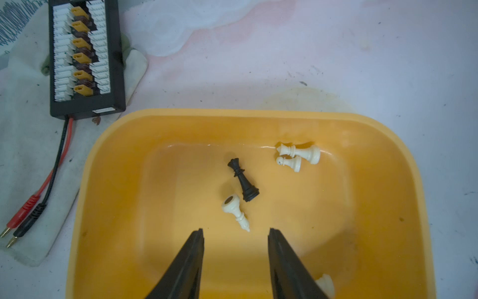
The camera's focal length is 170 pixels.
> Determine whether the black connector case at column 83, row 57 or the yellow-orange storage box at column 233, row 112 is closer to the gripper's fingertip.
the yellow-orange storage box
